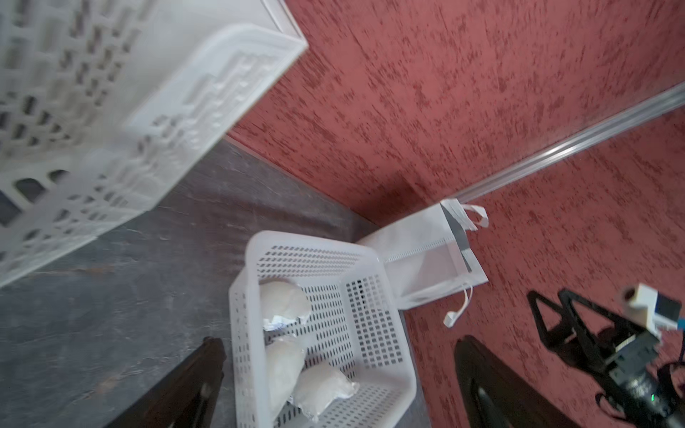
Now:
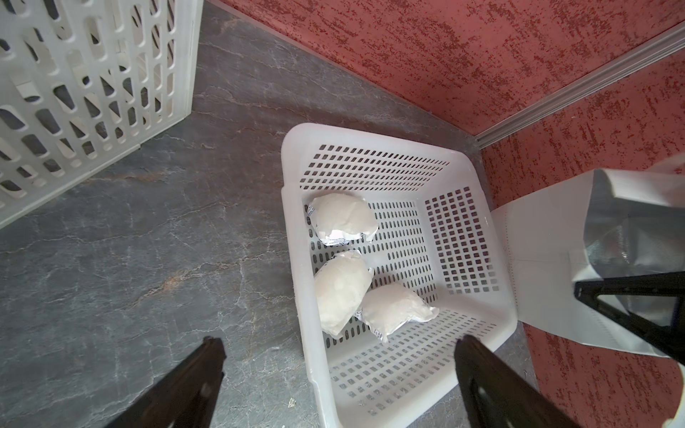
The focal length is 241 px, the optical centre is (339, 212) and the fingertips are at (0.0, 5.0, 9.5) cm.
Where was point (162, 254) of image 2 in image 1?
[101, 352]
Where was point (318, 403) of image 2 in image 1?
out of view
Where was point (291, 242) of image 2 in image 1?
[250, 336]
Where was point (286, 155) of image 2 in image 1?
[249, 256]
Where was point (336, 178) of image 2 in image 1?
[279, 268]
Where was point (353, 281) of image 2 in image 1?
[289, 364]
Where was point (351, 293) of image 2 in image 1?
[288, 376]
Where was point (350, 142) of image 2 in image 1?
[295, 243]
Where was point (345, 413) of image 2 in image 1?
out of view
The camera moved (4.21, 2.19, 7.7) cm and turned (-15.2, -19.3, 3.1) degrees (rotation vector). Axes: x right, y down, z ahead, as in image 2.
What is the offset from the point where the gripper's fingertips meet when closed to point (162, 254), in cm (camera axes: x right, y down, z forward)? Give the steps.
Same point in image 1: (101, 352)
Lens distortion: small
Corrected for the turn = (101, 352) rotated by (15.2, 19.3, -3.1) degrees = (242, 265)
Shift in x = 242 - 162 = 80 px
Pixels from centre = 242 - 339 = -97 px
Depth = (focal length * move right - pixels from centre * move ahead) / shift = (241 * 4.21 - (-97) * 7.7) / 80 = (1014.61 - (-746.9)) / 80 = 1761.51 / 80 = 22.0 cm
Right of the camera ≈ -16.2 cm
Down from the camera ≈ 3.6 cm
From the fingertips = (right, down, depth) - fingertips = (-16.2, 3.6, 22.0) - (0.0, 5.0, 9.5) = (-16.2, -1.4, 12.5) cm
Between the fingers? no
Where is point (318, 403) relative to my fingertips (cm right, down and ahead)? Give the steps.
Same point in image 1: out of view, so can't triangulate
Depth by eye ≈ 17.1 cm
Right of the camera ≈ -1.5 cm
Down from the camera ≈ 12.8 cm
From the fingertips = (right, down, depth) - fingertips = (-1.5, 12.8, 17.1) - (0.0, 5.0, 9.5) = (-1.5, 7.8, 7.6) cm
Between the fingers? no
